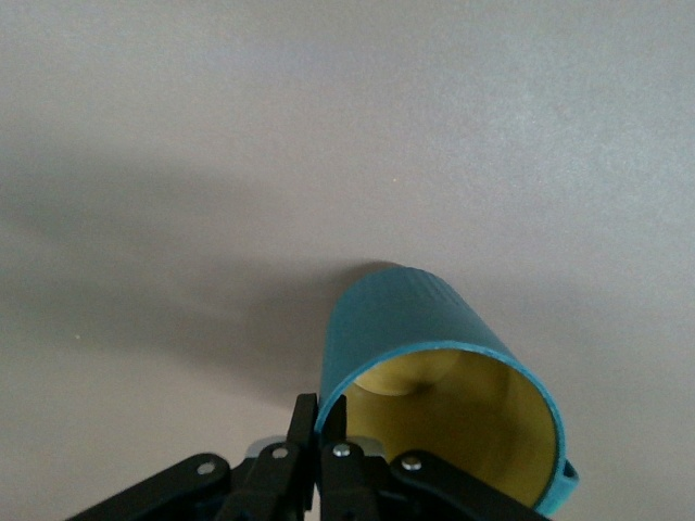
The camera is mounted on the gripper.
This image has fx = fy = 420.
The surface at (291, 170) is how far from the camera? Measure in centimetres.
Approximately 21.1 cm.
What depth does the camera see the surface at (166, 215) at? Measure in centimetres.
Approximately 21.7 cm.
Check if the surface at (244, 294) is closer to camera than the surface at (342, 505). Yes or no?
No.
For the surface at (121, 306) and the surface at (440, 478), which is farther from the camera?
The surface at (121, 306).
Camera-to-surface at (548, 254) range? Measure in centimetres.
Approximately 22.9 cm.
